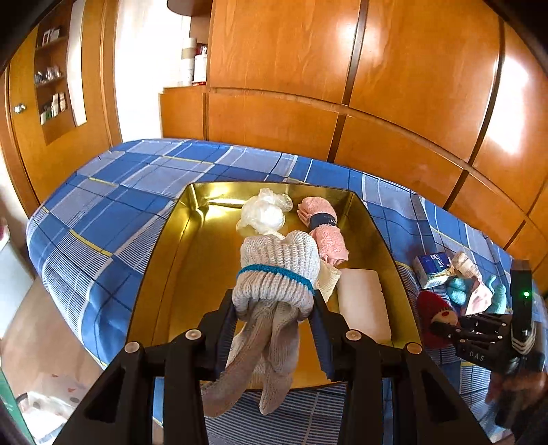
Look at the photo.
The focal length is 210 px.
> please estimate depth for the spot at pixel (360, 71)
Reply in plain English.
The depth is 13 inches.
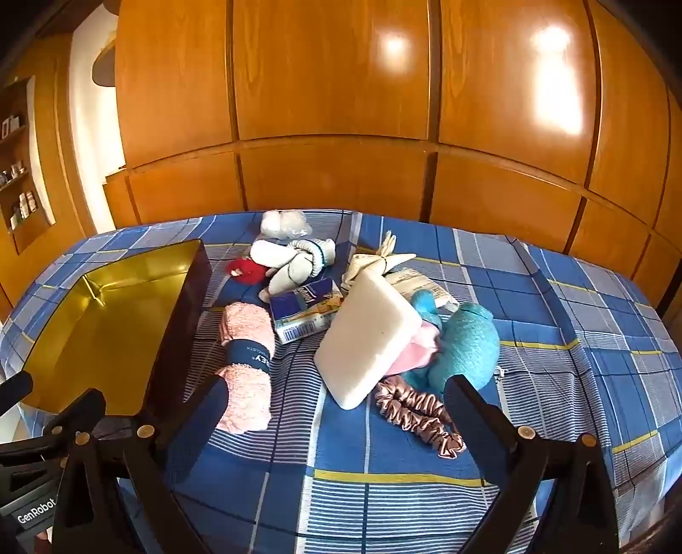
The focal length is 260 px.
> please estimate depth for the spot at pixel (293, 363)
Reply in plain English.
The depth is 9 inches.
